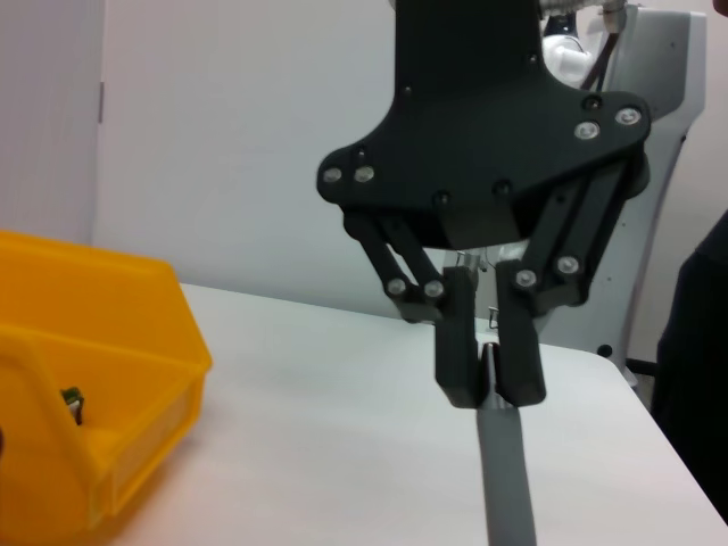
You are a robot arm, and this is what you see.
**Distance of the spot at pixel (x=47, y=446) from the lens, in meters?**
about 0.321 m

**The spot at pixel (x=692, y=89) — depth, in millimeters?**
about 1939 mm

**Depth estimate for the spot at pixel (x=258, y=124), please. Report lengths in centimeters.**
about 74.9 cm

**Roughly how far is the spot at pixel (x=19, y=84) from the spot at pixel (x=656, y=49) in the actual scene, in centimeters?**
about 174.2 cm

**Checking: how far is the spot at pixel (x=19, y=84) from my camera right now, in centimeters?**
about 60.9 cm

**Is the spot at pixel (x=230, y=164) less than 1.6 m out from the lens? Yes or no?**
yes

